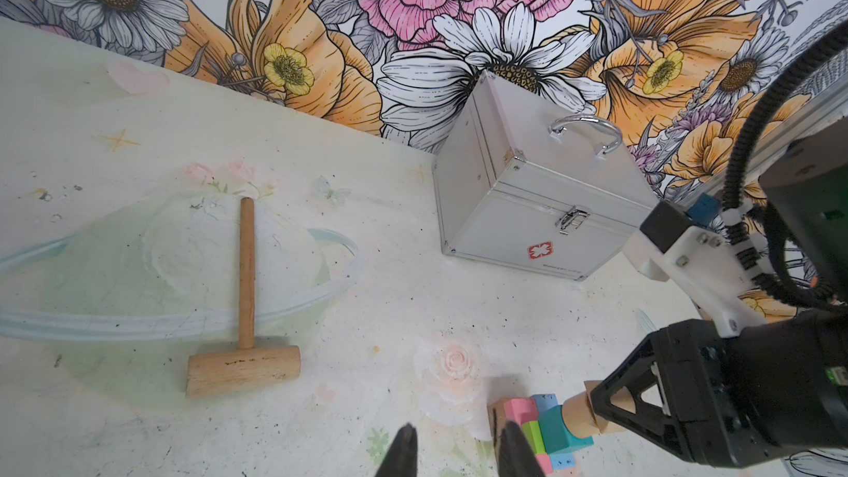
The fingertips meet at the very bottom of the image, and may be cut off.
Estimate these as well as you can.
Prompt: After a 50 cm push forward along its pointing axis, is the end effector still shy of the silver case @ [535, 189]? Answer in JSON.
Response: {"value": false}

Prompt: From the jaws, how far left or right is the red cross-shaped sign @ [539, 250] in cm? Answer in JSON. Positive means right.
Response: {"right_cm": 11.2}

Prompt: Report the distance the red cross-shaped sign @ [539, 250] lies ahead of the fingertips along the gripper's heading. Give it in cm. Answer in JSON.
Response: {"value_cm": 35.9}

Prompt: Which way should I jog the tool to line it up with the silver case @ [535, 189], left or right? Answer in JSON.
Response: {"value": "right"}

